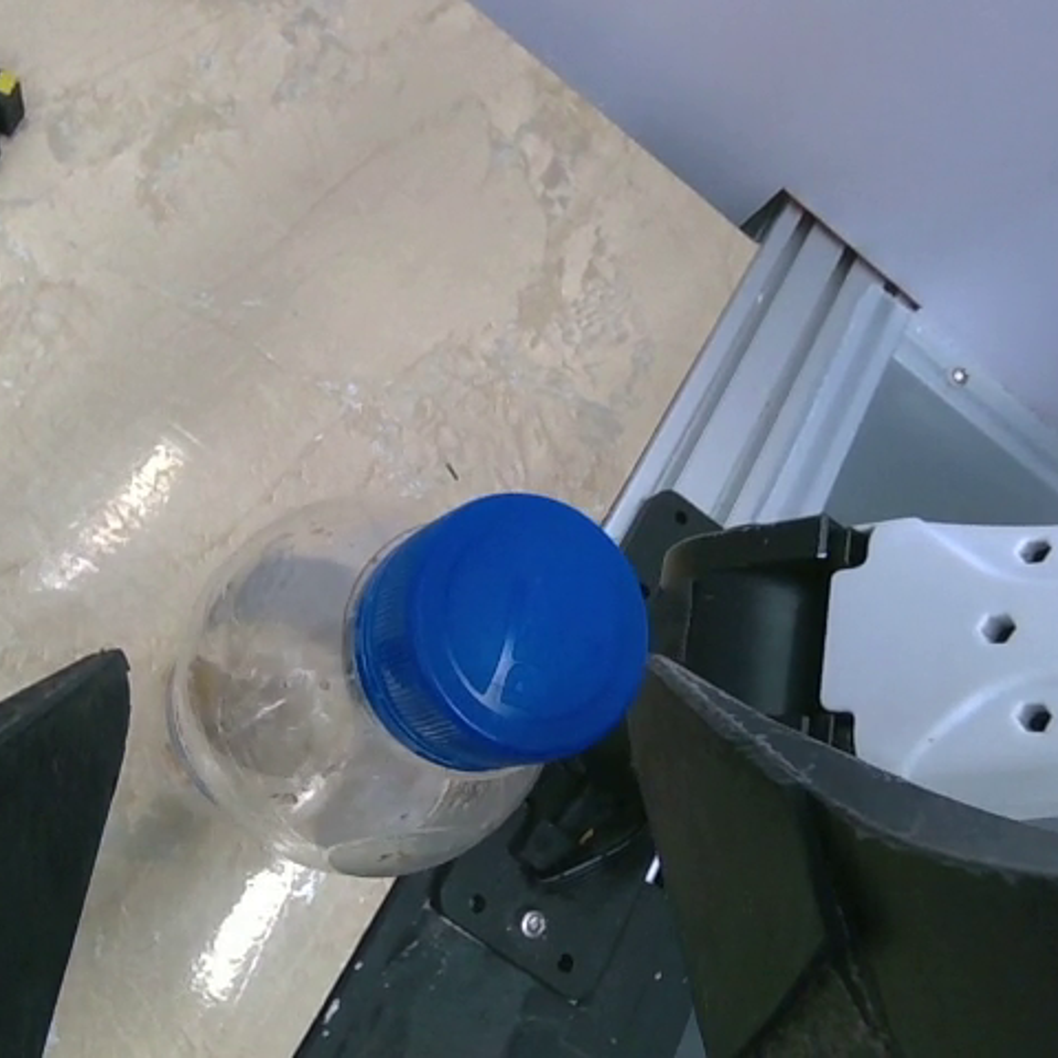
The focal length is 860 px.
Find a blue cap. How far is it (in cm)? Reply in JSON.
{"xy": [499, 633], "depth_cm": 9.0}
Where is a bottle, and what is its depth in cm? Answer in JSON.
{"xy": [386, 671], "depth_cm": 9.5}
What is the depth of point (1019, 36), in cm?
34.6
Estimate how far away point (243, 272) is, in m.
0.352
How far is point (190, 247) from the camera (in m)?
0.347
